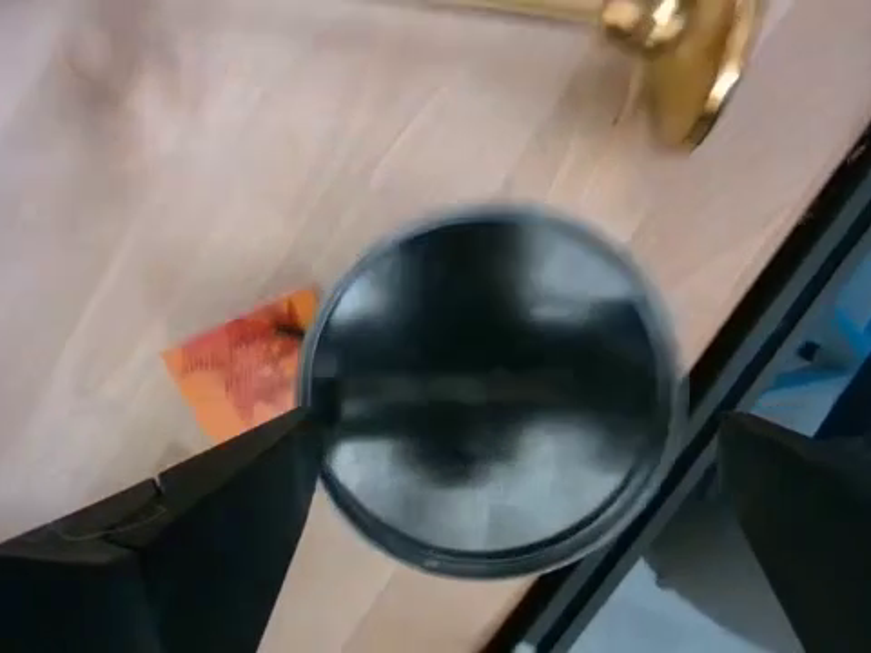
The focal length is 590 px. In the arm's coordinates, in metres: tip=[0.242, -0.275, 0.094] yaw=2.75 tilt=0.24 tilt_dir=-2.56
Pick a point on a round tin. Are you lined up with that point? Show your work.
Round tin: pixel (490, 418)
Spot straight below the gripper: (504, 415)
Gap right in the picture ≈ -0.003 m
Gap up in the picture ≈ -0.001 m
Picture right, in the arm's axes = (cos(yaw), sin(yaw)) = (cos(2.75), sin(2.75)) = (-0.924, 0.382)
Picture up, in the arm's axes = (-sin(yaw), cos(yaw)) = (-0.382, -0.924)
Move = gap right * picture right + gap up * picture up = -0.003 * (-0.924, 0.382) + (-0.001) * (-0.382, -0.924) = (0.003, 0.000) m
New position = tip + move = (0.242, -0.275) + (0.003, 0.000) = (0.245, -0.275) m
Distance to move = sqrt(0.003^2 + 0.000^2) = 0.003 m
Lined up (within 0.02 m)? 0.003 < 0.02, so yes
